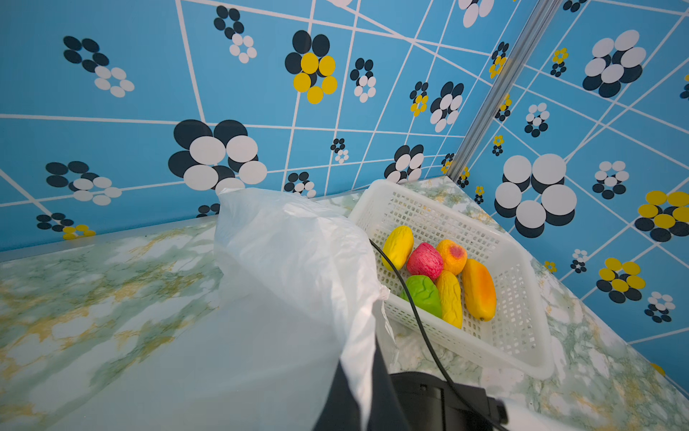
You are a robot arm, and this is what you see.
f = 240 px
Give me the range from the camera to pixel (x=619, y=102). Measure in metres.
~0.526 metres
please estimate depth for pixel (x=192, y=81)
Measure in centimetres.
~36.3 centimetres
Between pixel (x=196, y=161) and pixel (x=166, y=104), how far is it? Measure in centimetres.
~10.0 centimetres
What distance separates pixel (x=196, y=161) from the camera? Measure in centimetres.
~43.7 centimetres
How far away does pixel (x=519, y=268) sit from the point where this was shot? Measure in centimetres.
~47.6 centimetres
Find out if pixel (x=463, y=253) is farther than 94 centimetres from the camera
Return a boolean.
false
